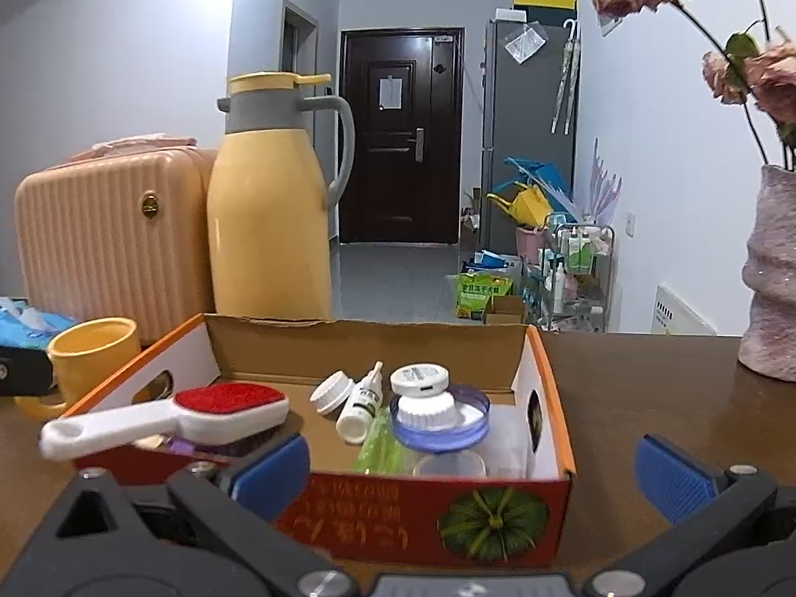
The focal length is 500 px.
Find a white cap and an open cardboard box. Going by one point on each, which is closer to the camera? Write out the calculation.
White cap: at (331, 393), depth ≈ 40.7 cm
Open cardboard box: at (550, 413), depth ≈ 31.3 cm
Compare the depths: 31.3 < 40.7
Answer: open cardboard box
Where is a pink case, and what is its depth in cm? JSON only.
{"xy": [109, 231], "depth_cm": 46.0}
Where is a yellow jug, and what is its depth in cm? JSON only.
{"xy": [267, 211], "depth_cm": 47.5}
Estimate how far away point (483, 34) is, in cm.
416.4
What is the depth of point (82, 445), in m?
0.198
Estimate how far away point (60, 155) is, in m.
2.382
